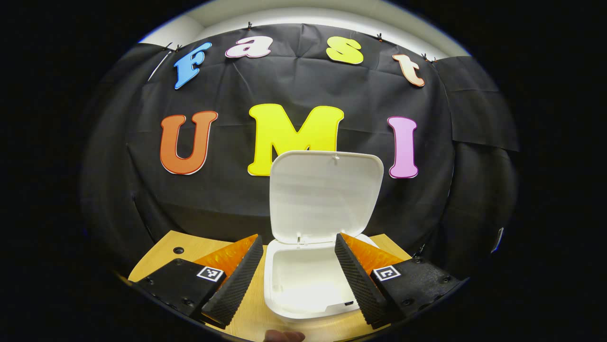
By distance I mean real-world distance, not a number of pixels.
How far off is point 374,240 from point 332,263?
0.38 meters

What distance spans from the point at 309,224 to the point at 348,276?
15.1 centimetres

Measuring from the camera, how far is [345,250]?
106 millimetres

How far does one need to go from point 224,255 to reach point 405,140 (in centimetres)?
63.7

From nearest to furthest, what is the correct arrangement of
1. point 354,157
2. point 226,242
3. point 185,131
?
1. point 354,157
2. point 185,131
3. point 226,242

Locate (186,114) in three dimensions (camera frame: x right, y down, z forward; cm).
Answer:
(-45.6, -25.6, 41.0)

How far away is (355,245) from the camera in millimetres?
112

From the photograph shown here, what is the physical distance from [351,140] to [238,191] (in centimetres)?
42.5

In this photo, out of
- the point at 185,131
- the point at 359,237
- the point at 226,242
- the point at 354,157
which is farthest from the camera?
the point at 226,242

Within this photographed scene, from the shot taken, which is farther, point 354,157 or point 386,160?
point 386,160

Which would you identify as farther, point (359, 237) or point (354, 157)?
point (359, 237)

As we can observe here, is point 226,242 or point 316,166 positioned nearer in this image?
point 316,166

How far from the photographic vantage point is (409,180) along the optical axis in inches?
19.46

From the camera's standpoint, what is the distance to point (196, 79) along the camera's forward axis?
398mm

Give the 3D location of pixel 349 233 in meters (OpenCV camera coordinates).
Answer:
(0.087, 0.130, 0.250)

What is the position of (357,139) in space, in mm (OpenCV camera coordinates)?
(188, -130, 486)

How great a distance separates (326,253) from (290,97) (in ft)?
1.72

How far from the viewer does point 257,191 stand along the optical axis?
466 mm

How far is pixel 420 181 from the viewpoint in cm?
49.2

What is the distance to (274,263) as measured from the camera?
21.1 cm

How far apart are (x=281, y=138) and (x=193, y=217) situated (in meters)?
0.48

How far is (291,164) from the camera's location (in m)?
0.20

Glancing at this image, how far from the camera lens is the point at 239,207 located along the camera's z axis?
0.46 metres
